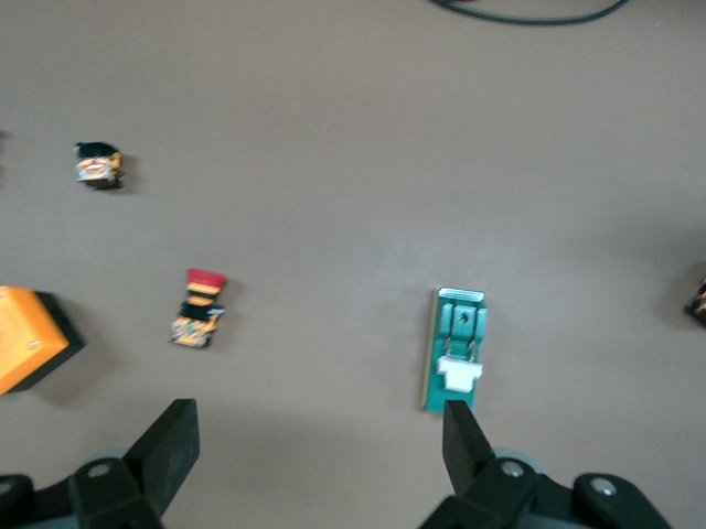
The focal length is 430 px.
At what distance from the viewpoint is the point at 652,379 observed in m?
0.424

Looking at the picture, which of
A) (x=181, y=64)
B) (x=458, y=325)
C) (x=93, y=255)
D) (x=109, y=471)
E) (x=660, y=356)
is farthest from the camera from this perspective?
(x=181, y=64)

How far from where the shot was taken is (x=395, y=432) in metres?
0.421

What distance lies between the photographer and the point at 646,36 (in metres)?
0.482

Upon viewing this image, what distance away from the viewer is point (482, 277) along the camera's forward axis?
0.444 meters

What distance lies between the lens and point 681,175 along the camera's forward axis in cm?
45.7

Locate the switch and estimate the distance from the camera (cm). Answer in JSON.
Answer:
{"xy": [455, 349], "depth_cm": 40.2}

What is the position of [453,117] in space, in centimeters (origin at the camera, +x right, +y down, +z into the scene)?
(10.8, -16.8, 47.1)

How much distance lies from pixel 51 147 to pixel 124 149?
8.3cm

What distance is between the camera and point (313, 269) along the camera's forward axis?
1.470ft

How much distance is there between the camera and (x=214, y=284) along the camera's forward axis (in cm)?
42.2

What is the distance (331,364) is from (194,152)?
27.5cm

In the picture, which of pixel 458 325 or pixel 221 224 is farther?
pixel 221 224

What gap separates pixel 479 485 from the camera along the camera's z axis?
0.100 m

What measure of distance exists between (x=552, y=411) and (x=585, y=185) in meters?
0.240

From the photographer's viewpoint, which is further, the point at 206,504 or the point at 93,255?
the point at 93,255

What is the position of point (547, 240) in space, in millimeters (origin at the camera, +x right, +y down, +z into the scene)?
(202, -30, 449)

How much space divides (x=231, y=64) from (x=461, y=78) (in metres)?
0.263
